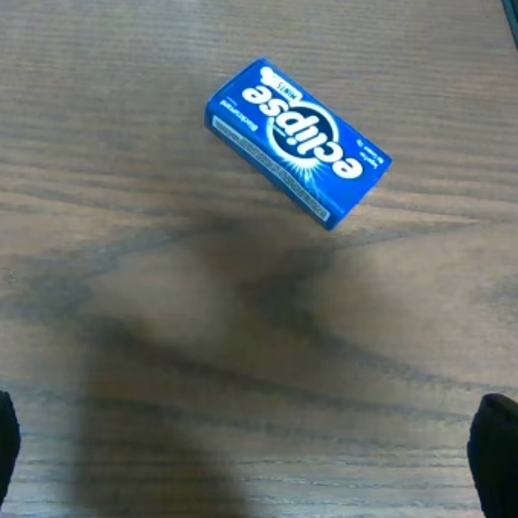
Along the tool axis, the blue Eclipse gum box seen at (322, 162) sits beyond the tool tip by 5 inches.
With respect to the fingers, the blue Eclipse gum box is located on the right.
